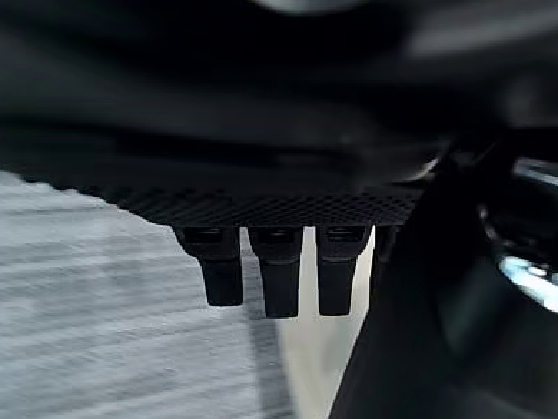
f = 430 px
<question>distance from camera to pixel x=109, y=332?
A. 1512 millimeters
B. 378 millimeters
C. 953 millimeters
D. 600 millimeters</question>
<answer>D. 600 millimeters</answer>
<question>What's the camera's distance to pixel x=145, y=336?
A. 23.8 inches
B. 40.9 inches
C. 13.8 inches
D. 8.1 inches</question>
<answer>A. 23.8 inches</answer>
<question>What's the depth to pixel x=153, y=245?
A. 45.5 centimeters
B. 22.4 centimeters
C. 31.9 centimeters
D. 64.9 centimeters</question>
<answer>D. 64.9 centimeters</answer>
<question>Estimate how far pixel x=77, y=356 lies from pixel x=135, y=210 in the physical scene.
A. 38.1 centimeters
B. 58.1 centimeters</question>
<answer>B. 58.1 centimeters</answer>
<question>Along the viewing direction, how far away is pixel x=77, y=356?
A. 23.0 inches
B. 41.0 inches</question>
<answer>A. 23.0 inches</answer>
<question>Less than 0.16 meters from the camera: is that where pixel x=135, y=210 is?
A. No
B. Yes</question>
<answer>B. Yes</answer>
